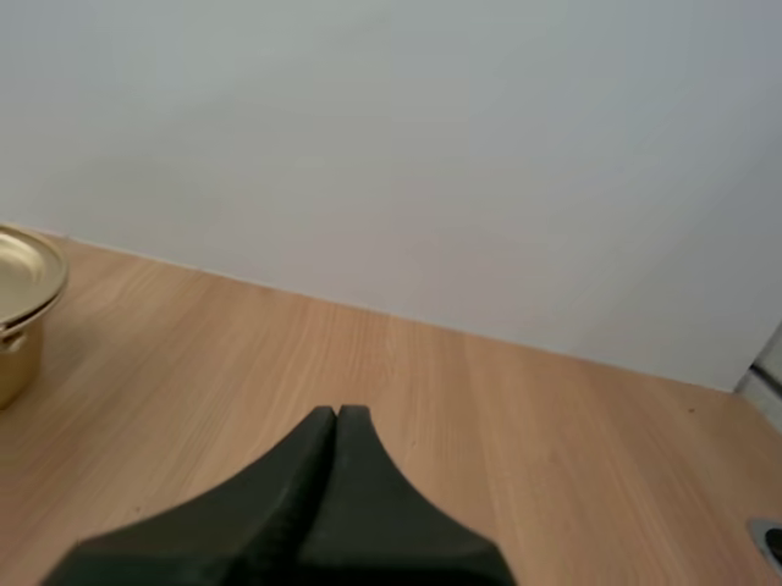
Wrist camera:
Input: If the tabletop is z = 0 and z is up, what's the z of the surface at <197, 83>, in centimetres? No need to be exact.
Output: 18 cm
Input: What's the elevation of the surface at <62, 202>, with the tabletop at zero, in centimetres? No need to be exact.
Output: 4 cm
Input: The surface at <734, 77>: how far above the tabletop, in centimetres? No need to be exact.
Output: 30 cm
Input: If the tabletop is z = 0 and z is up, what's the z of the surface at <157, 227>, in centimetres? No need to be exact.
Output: 4 cm
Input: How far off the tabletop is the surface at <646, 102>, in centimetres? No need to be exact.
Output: 26 cm
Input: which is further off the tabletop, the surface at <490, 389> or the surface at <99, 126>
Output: the surface at <99, 126>
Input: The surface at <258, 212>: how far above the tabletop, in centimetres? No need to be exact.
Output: 8 cm
